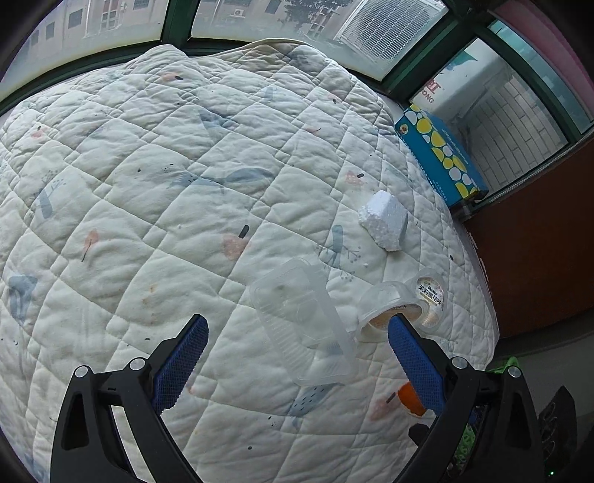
So how far away from us is the orange peel in this picture? -> Maybe 7.4 inches.
I'm curious how wide the foam block is. -> My estimate is 2.3 inches.
Identify the one closer to the camera: the jelly cup or the foam block. -> The jelly cup is closer to the camera.
What's the camera depth reading for the white quilt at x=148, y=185? -> Close to 6.5 inches.
Determine the distance from the foam block at x=384, y=219 to the jelly cup at x=385, y=309. -> I get 4.1 inches.
